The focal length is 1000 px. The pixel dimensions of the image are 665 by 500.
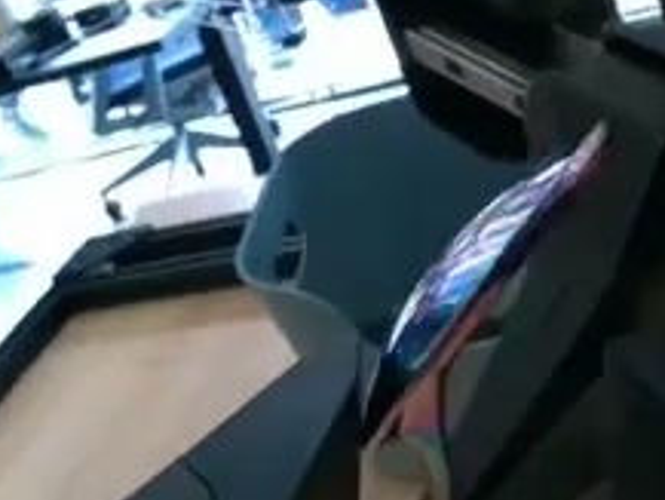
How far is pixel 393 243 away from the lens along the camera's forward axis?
54.9 centimetres

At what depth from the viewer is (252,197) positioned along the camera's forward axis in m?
0.778

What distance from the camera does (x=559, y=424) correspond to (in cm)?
15.3

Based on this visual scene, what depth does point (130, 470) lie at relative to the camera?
53.6 cm

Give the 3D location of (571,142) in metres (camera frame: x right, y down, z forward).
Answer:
(0.043, -0.019, 0.175)

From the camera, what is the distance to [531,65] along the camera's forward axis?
0.659ft

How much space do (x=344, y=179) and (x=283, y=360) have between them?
4.57 inches

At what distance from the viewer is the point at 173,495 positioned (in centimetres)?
7.1

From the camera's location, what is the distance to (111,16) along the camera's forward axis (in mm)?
2244

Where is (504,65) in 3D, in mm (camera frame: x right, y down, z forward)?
(36, -38, 204)

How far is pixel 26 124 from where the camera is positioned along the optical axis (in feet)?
11.817

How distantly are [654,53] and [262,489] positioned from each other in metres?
0.131

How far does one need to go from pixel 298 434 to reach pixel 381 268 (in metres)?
0.467

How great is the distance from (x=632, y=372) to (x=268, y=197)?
0.397 m

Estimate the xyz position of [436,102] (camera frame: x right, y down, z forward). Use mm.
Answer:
(25, -34, 230)

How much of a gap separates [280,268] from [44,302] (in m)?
0.319

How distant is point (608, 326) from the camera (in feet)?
0.518

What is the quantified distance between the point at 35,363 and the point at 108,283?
7.5 cm
